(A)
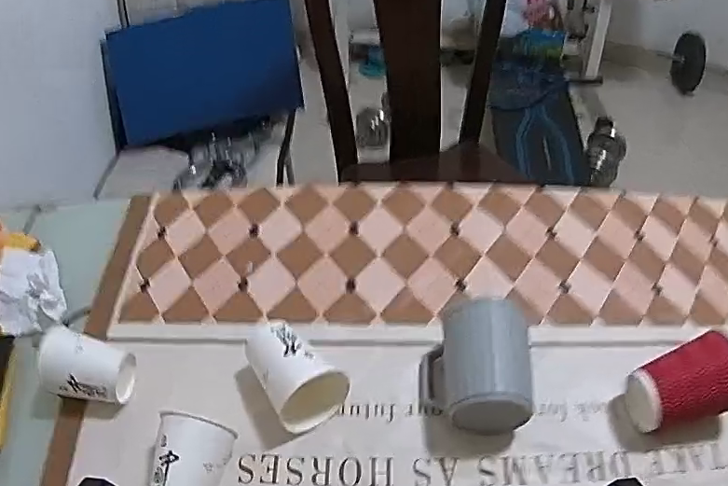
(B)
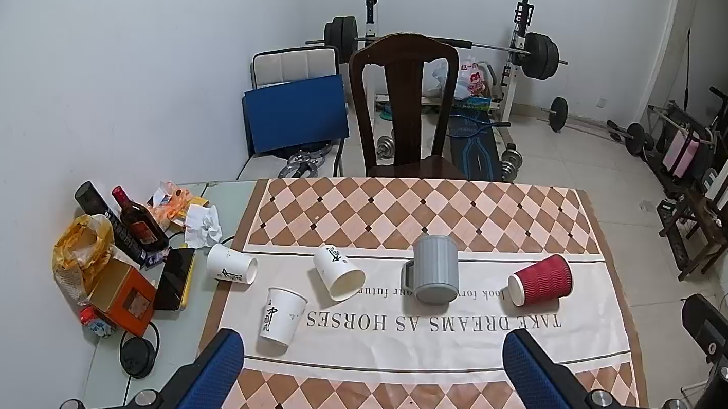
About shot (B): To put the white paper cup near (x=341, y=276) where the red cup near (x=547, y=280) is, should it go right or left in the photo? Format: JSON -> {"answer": "right"}
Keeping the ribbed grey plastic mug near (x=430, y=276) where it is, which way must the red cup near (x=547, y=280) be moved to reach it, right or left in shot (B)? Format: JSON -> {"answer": "left"}
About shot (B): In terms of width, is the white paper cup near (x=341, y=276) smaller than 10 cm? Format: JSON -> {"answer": true}
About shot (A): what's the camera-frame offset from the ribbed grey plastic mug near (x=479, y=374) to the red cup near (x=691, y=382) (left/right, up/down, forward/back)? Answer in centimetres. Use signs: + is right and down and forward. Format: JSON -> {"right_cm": 21, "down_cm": 1, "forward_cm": -1}
